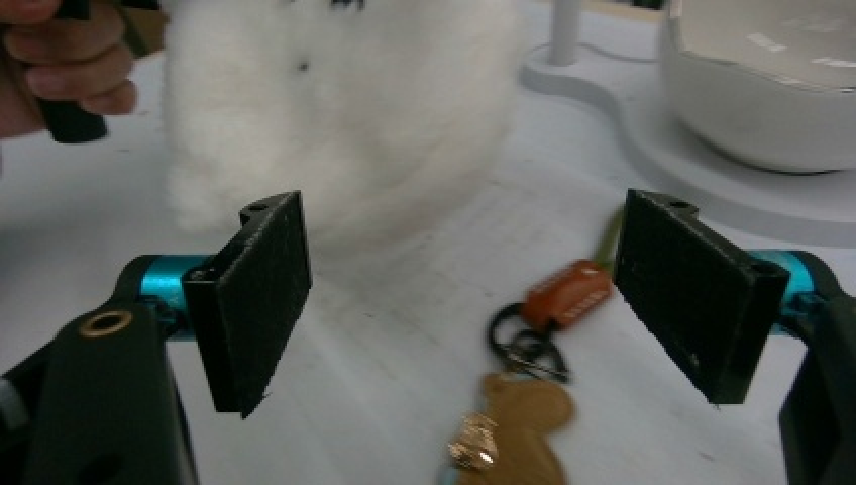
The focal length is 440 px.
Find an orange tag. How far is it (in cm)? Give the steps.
Pixel: (572, 292)
Endpoints: (553, 275), (579, 318)
Size in pixels = sqrt((579 - 553)^2 + (318 - 275)^2) = 50 px
True size ≈ 2.1 cm
Distance from the camera = focal length * true size / size in pixels = 440 * 2.1 / 50 = 18.5 cm
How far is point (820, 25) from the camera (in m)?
0.213
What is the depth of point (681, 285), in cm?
8.8
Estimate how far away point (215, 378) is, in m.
0.074
